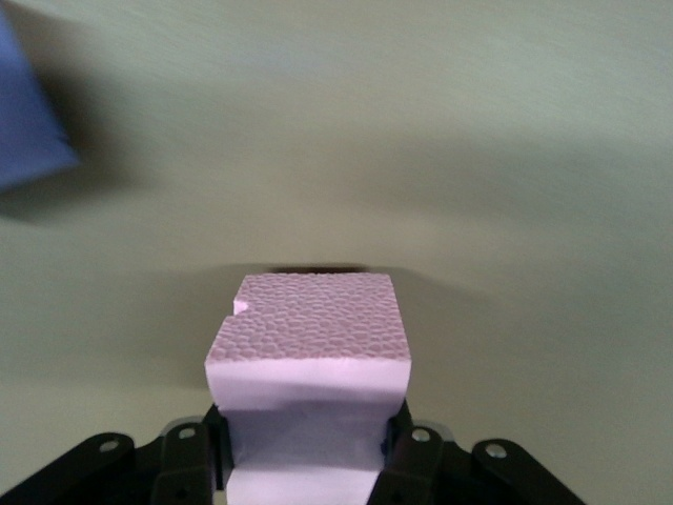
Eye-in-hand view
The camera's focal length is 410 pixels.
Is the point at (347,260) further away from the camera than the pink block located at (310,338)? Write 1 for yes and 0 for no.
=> 1
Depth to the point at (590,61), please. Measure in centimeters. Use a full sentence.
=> The distance from the camera to the point at (590,61) is 15.8cm.
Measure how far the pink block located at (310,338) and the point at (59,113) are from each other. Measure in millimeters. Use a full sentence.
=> The vector from the pink block located at (310,338) to the point at (59,113) has a length of 137mm.
